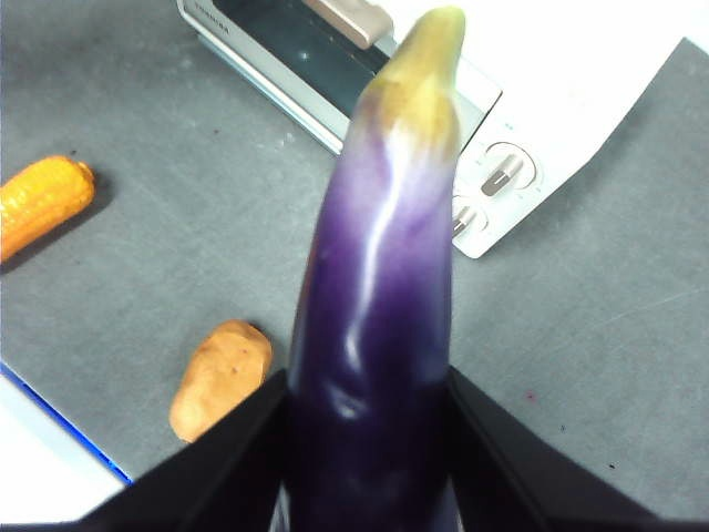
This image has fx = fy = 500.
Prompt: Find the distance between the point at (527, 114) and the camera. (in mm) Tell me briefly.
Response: From the viewpoint of this photo, the point at (527, 114) is 297 mm away.

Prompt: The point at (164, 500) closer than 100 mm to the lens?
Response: yes

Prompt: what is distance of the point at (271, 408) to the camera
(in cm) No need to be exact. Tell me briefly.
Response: The depth of the point at (271, 408) is 10 cm.

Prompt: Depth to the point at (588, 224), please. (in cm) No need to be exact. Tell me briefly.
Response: In this image, the depth of the point at (588, 224) is roughly 52 cm.

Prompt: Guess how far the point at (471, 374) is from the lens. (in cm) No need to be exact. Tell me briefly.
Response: The depth of the point at (471, 374) is 44 cm.

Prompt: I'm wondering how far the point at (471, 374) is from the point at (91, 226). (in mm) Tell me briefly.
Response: The distance separating the point at (91, 226) and the point at (471, 374) is roughly 348 mm.

